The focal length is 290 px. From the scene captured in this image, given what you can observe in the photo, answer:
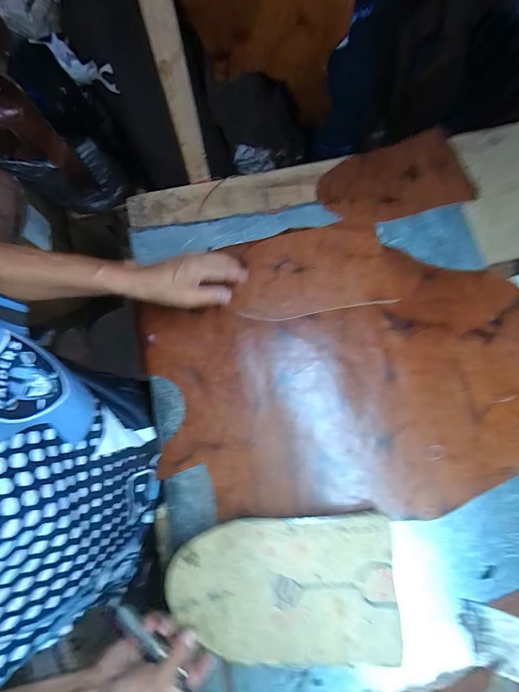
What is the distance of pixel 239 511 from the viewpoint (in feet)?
1.40

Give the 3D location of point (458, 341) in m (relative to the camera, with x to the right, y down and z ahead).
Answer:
(0.346, -0.008, 0.499)

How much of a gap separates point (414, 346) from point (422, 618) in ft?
1.30

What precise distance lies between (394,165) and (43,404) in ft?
2.21

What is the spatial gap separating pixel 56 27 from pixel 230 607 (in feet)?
5.43

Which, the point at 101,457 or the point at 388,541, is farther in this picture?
the point at 388,541

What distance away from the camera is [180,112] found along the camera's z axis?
426mm

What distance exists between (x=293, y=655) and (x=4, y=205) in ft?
5.07

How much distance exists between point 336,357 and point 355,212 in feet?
0.91

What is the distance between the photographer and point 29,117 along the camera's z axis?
945 mm

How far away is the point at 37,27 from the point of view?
875 millimetres

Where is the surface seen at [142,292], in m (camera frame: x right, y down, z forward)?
(-0.158, -0.073, 0.386)

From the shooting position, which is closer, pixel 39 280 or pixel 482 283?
pixel 39 280

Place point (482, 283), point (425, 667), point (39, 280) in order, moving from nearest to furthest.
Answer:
point (39, 280) → point (425, 667) → point (482, 283)

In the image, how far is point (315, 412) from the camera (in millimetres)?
463

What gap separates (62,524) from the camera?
0.24 metres

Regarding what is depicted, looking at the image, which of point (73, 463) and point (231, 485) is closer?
point (73, 463)

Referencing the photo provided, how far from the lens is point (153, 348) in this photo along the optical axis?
0.47 m

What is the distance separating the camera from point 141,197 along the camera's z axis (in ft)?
1.77

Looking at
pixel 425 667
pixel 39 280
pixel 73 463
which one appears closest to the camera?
pixel 73 463

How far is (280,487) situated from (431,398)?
11.30 inches

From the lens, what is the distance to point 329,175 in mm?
556

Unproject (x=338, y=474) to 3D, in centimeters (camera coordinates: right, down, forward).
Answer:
(12.2, 19.9, 44.6)
